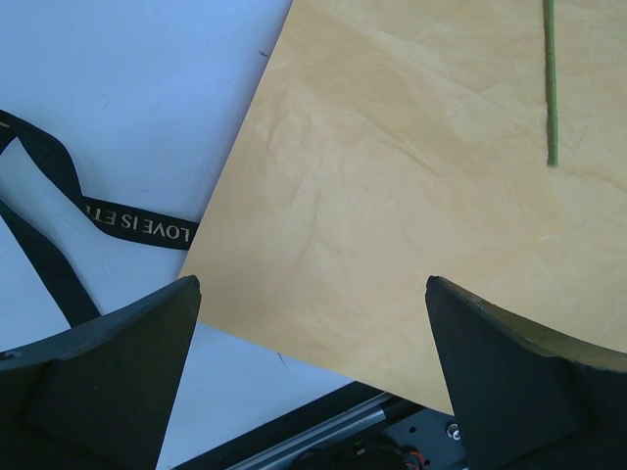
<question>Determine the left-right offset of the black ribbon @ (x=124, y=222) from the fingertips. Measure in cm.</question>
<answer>About 13.5 cm to the left, I think.</answer>
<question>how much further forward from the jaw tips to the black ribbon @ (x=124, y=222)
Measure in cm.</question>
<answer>About 10.2 cm along the axis.</answer>
